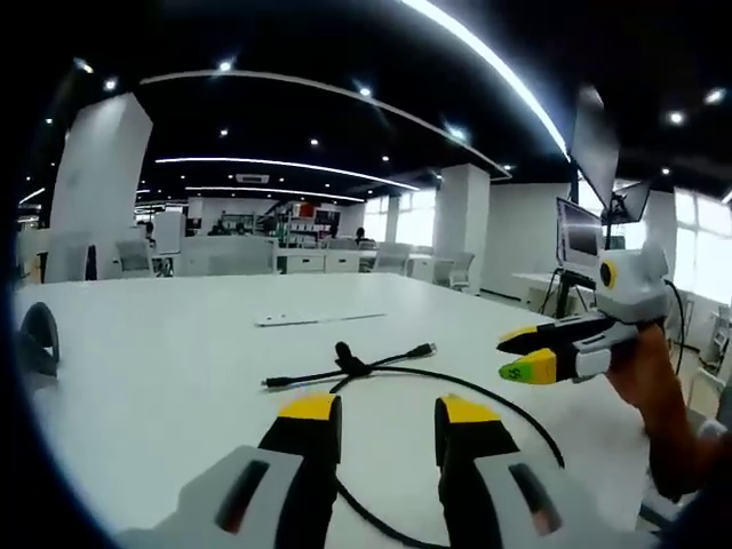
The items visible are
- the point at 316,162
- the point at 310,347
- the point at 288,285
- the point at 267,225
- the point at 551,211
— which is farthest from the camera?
the point at 267,225

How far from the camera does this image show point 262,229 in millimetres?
5092

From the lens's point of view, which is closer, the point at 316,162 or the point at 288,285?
the point at 288,285

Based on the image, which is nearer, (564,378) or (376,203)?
(564,378)

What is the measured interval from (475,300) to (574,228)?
0.437 metres

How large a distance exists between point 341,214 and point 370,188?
1.127m

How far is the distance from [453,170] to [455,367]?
4.691 meters

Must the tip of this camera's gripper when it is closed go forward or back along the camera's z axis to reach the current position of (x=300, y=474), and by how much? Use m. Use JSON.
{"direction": "back", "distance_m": 0.077}

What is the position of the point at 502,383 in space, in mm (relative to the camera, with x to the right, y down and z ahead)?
(157, 134, 272)

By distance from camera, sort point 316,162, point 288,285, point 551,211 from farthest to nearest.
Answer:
point 316,162, point 551,211, point 288,285

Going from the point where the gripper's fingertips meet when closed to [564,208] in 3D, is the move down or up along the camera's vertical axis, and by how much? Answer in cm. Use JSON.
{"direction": "up", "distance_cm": 28.9}

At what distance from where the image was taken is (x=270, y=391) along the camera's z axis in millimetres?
223

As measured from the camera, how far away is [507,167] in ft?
12.589

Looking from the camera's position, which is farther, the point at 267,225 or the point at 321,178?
the point at 321,178

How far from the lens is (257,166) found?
4564 mm

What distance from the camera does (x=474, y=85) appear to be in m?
1.886

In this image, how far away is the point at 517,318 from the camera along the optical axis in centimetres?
58.1

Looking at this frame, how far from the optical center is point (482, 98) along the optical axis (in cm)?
210.6

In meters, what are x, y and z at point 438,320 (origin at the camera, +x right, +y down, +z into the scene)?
(0.123, 0.086, 0.528)

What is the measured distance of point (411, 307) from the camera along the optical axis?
62.5 cm

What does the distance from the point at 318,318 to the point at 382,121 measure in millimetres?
3594

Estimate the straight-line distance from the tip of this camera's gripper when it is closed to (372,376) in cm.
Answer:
17.3

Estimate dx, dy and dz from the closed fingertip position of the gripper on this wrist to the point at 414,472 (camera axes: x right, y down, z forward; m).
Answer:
(0.026, 0.095, 0.017)

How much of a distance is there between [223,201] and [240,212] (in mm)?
612

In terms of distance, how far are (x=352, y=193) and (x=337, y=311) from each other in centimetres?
608.3

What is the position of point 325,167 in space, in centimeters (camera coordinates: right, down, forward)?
(-127.5, -250.5, 475.3)

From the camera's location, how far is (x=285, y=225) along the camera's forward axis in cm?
506.8
